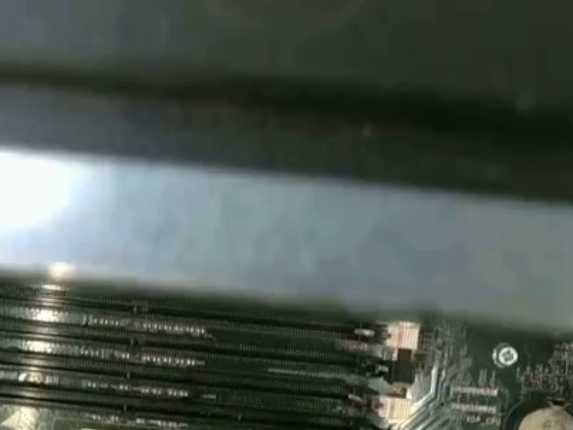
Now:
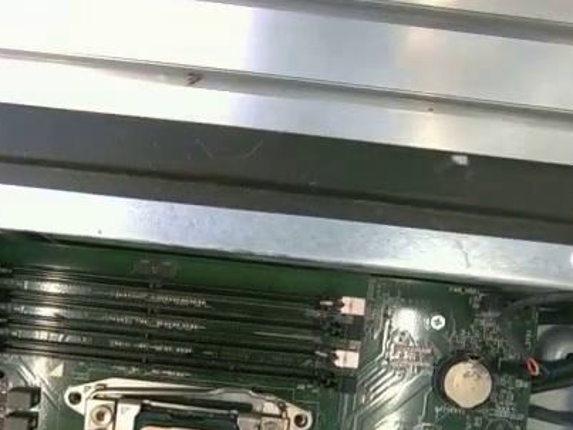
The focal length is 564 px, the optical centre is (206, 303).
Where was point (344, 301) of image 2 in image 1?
[391, 330]
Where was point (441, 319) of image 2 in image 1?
[512, 352]
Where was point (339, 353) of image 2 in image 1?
[383, 400]
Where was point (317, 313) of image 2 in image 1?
[352, 345]
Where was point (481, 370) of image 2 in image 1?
[565, 419]
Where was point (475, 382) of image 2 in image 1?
out of view
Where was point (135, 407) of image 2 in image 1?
out of view
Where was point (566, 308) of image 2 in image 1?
out of view
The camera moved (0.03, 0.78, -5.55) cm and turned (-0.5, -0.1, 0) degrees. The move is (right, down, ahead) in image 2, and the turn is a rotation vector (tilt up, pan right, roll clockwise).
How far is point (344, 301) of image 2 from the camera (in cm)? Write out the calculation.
Match in image 1: (391, 330)
Lens distortion: small
With the camera's turn undone = (391, 330) rotated by (0.5, 0.1, 0) degrees = (392, 325)
Parallax in x = 392 - 344 = 48 px
Pixels from centre = 392 - 206 = 186 px
Depth = (focal length · move right - pixels from centre · move ahead) / parallax = (564 · 0.03 - 186 · (-5.55)) / 48 = (16.92 - (-1032.3)) / 48 = 1049.22 / 48 = 21.9 cm
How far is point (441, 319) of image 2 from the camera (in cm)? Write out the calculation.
Match in image 1: (512, 352)
Lens distortion: small
With the camera's turn undone = (512, 352) rotated by (0.5, 0.1, 0) degrees = (513, 347)
Parallax in x = 513 - 441 = 72 px
Pixels from centre = 513 - 206 = 307 px
Depth = (focal length · move right - pixels from centre · move ahead) / parallax = (564 · 0.03 - 307 · (-5.55)) / 72 = (16.92 - (-1703.85)) / 72 = 1720.77 / 72 = 23.9 cm
